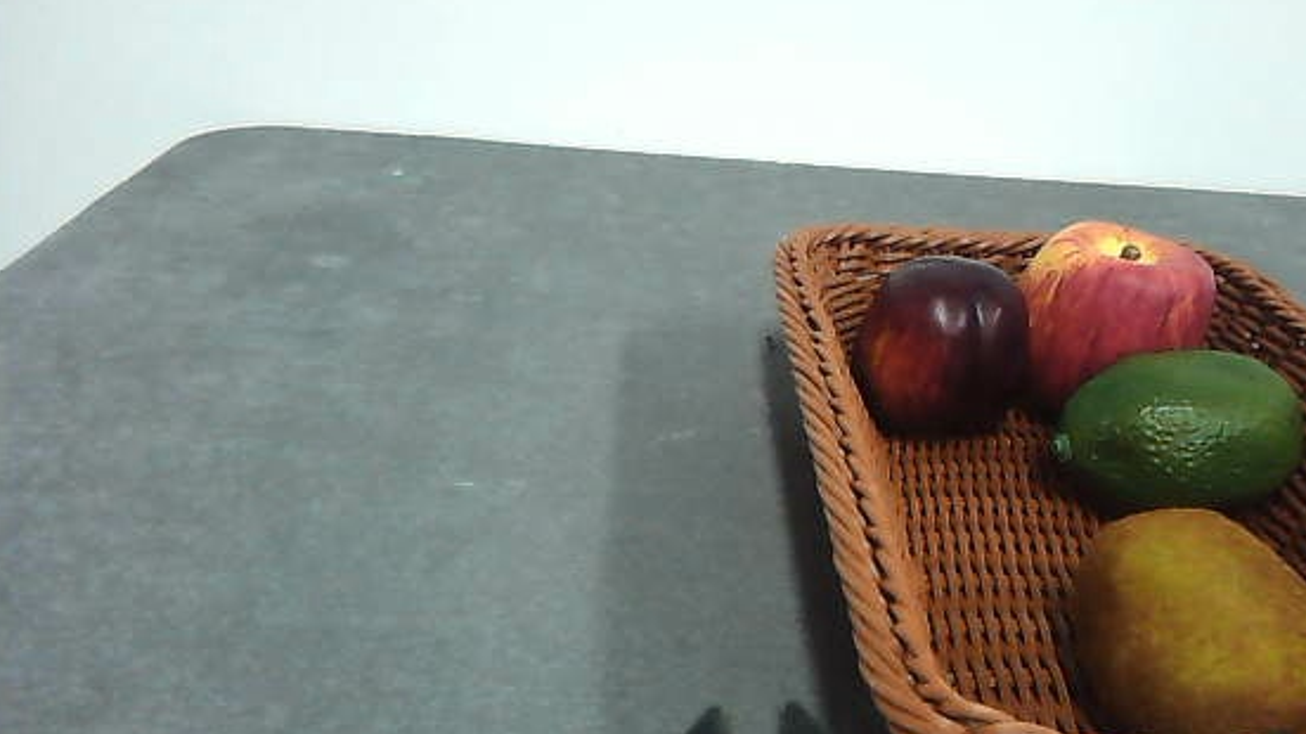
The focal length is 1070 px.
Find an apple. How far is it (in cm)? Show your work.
Position in the image: (1117, 306)
Opposite edges: (1027, 331), (1201, 257)
Apparent span = √((1201 − 1027)² + (331 − 257)²) = 189 px
Actual span ≈ 6.7 cm
Depth = focal length × actual span ÷ apparent span = 1070 × 6.7 ÷ 189 = 37.9 cm
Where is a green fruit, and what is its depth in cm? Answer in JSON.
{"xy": [1181, 429], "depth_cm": 33.5}
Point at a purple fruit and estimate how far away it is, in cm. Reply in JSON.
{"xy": [942, 346], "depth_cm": 36.7}
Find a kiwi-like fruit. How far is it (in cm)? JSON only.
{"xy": [1200, 628], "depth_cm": 25.3}
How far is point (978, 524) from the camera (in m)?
0.354
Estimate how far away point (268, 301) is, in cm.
46.9
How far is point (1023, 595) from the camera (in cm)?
32.6
